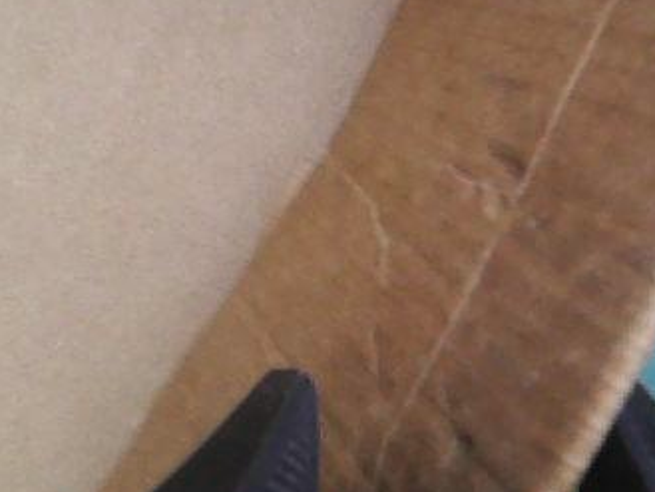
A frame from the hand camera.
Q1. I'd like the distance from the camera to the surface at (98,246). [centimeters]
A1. Roughly 21.6 centimeters

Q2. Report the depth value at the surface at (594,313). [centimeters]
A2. Roughly 10.0 centimeters

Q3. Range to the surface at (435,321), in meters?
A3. Roughly 0.129 meters

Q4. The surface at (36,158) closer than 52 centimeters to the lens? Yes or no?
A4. Yes

